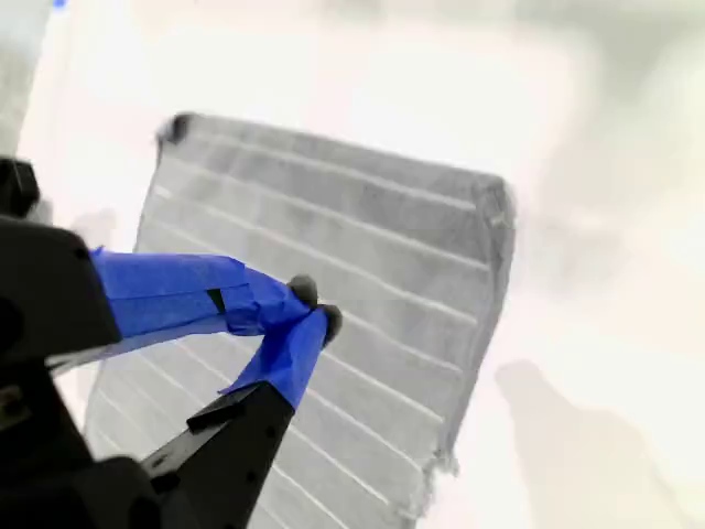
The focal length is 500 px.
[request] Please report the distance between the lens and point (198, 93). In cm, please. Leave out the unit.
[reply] 36.0
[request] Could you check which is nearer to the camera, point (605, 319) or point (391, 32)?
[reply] point (605, 319)
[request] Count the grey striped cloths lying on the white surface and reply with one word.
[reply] One
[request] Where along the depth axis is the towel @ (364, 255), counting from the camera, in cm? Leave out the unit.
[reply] 25.0
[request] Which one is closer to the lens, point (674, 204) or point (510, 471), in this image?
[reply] point (674, 204)
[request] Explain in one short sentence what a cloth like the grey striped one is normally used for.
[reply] It is normally used for wiping or drying things.
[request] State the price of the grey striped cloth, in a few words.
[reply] Can't tell from the photo.
